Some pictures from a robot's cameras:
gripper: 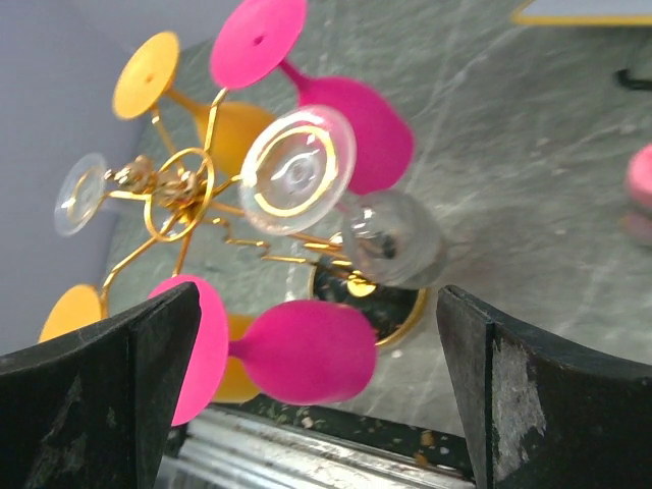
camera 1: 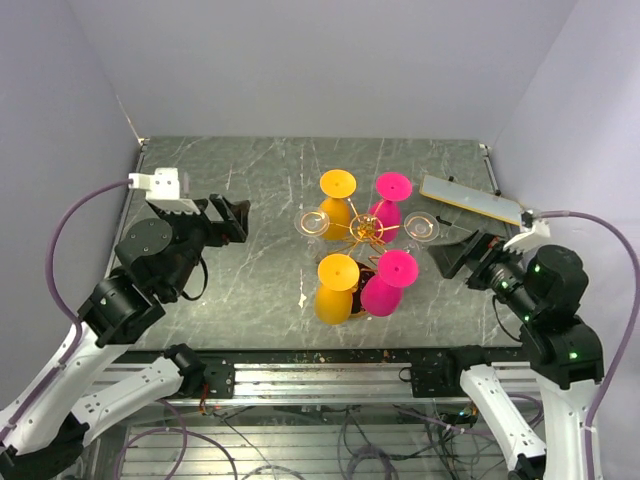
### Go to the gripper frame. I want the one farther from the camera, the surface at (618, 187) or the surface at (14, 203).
The surface at (14, 203)

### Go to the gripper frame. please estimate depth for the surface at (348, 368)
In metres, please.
0.284 m

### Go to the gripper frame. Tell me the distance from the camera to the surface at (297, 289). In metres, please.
0.559 m

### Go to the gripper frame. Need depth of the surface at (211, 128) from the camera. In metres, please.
0.260 m

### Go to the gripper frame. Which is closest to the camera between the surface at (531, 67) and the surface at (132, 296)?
The surface at (531, 67)

